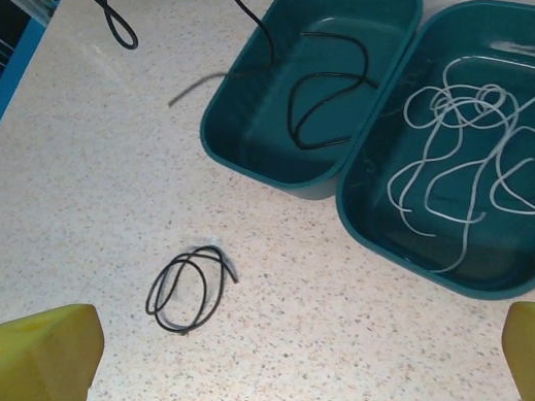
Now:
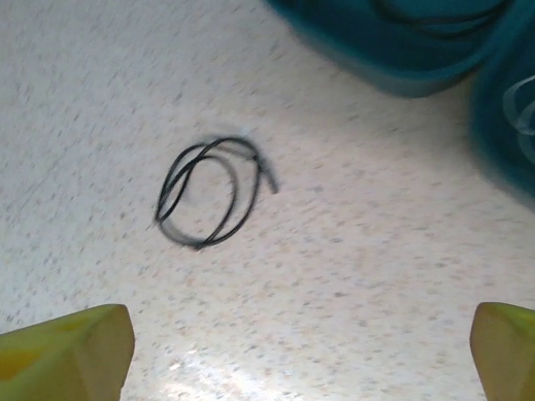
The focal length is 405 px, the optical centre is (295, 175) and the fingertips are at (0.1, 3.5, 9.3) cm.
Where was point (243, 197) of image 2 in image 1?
[214, 289]
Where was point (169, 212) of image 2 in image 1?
[161, 307]
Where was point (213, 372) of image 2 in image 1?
out of view
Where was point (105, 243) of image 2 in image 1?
[120, 339]
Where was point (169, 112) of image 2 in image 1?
[163, 235]
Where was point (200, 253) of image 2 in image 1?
[186, 336]
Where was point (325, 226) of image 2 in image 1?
[272, 302]
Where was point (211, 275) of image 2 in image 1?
[195, 353]
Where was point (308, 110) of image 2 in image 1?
[256, 219]
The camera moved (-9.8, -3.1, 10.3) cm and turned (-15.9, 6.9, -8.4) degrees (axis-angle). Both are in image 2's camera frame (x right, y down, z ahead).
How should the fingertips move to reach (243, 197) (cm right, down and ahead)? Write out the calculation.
Match in image 1: (214, 289)
Lens distortion: small
With the camera's turn undone = (214, 289) rotated by (15.9, -6.9, 8.4) degrees = (158, 159)
Parallax in x = 158 - 243 = -85 px
Pixels from centre = 158 - 295 = -137 px
Depth = (focal length * move right - pixels from centre * move ahead) / parallax = (405 * (-9.8) - (-137) * 10.3) / (-85) = (-3969 - (-1411.1)) / (-85) = -2557.9 / (-85) = 30.1 cm
Right of the camera = (x - centre x) * depth / focal length = (243 - 295) * 30.1 / 405 = -3.9 cm
Down from the camera = (y - centre y) * depth / focal length = (197 - 175) * 30.1 / 405 = 1.6 cm
Offset = (right, down, depth) - fingertips = (-3.9, 1.6, 30.1) - (0.1, 3.5, 9.3) = (-4.0, -1.9, 20.8) cm
If I closed now, would that point be between the fingertips? no
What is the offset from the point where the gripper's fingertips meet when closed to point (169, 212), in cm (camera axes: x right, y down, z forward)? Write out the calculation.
Match in image 1: (161, 307)
Lens distortion: small
With the camera's turn undone = (161, 307) rotated by (15.9, -6.9, 8.4) degrees = (102, 170)
Parallax in x = 102 - 169 = -67 px
Pixels from centre = 102 - 295 = -193 px
Depth = (focal length * move right - pixels from centre * move ahead) / parallax = (405 * (-9.8) - (-193) * 10.3) / (-67) = (-3969 - (-1987.9)) / (-67) = -1981.1 / (-67) = 29.6 cm
Right of the camera = (x - centre x) * depth / focal length = (169 - 295) * 29.6 / 405 = -9.2 cm
Down from the camera = (y - centre y) * depth / focal length = (212 - 175) * 29.6 / 405 = 2.7 cm
Offset = (right, down, depth) - fingertips = (-9.2, 2.7, 29.6) - (0.1, 3.5, 9.3) = (-9.3, -0.8, 20.3) cm
If I closed now, would that point be between the fingertips? no
